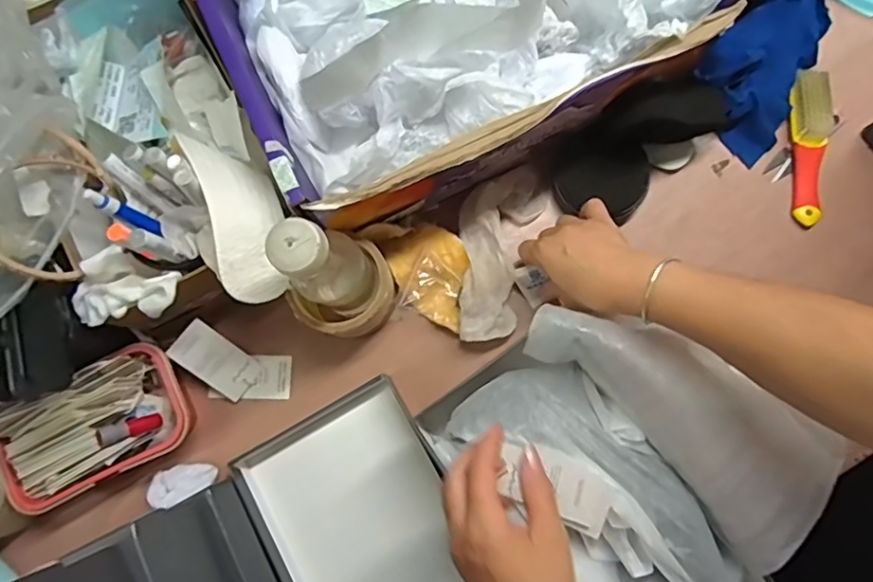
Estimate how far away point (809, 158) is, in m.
0.563
